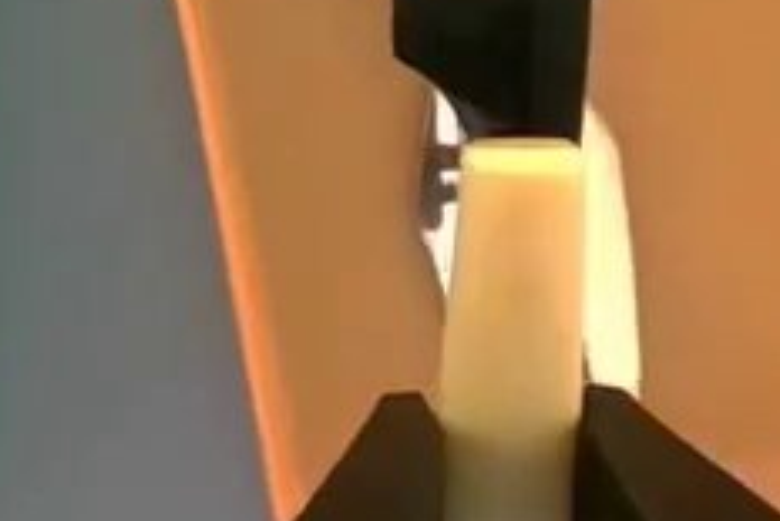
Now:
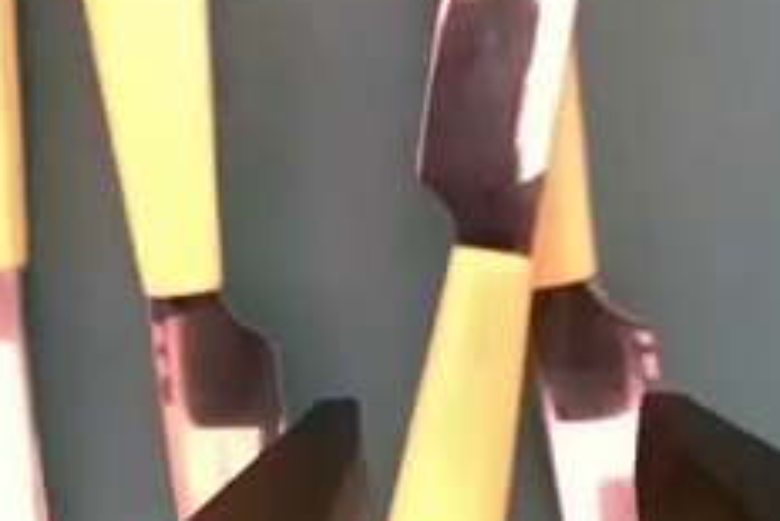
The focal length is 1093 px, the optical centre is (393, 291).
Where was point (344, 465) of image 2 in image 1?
on the gripper
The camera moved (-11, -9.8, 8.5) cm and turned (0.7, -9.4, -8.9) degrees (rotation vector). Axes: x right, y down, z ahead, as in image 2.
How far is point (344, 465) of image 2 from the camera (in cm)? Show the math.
In image 1: it moves with the camera, so can't triangulate
Estimated depth ~ 8.8 cm
